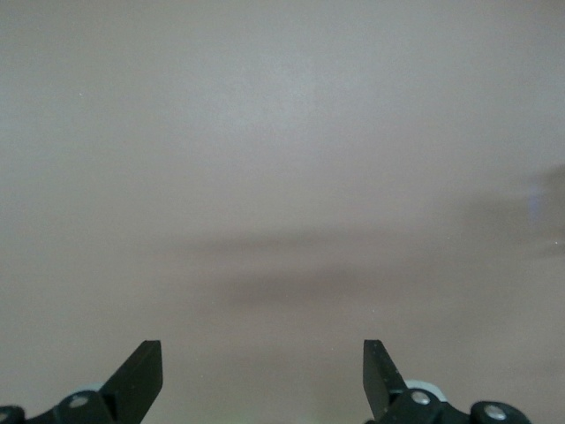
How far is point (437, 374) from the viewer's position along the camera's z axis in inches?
25.00

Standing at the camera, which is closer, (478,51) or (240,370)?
(478,51)

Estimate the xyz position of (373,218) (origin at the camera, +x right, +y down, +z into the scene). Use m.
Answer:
(0.151, 0.005, 0.582)

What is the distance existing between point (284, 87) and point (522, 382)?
0.689 metres

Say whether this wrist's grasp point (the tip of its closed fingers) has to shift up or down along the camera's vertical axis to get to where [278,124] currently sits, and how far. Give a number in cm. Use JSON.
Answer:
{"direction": "up", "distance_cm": 20.9}

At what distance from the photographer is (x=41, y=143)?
558 millimetres

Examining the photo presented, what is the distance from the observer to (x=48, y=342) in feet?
2.038

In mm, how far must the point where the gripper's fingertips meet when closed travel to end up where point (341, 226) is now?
435

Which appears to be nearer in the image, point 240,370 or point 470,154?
point 470,154

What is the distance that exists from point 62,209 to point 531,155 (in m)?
0.794

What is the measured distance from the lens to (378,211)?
580 millimetres

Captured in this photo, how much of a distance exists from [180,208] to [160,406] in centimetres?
38.6

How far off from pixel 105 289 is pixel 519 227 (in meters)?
0.732

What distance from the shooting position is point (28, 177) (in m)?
0.567

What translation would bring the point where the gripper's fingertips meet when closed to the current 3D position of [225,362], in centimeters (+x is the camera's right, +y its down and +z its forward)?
(-10.0, 20.9, 46.5)

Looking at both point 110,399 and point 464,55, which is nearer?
point 110,399

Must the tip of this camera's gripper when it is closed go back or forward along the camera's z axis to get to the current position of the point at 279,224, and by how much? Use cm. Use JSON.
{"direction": "forward", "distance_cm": 41.9}

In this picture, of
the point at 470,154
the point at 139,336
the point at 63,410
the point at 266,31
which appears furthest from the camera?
the point at 139,336

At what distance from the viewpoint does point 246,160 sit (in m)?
0.564

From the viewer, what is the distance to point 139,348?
0.143 metres

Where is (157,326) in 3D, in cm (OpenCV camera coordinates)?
(-23.1, 20.0, 61.7)

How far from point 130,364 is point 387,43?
56.3cm

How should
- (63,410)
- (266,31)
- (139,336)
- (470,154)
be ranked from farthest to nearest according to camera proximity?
(139,336), (470,154), (266,31), (63,410)

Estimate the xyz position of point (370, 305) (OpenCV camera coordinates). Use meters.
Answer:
(0.152, 0.160, 0.610)

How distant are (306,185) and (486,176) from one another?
0.993ft

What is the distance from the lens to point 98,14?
0.524 meters

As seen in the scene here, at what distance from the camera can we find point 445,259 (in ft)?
1.954
